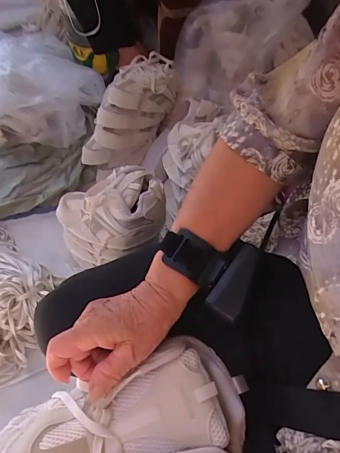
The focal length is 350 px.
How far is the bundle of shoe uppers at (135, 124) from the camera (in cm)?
85.0
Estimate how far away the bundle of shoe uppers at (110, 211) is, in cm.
62.3
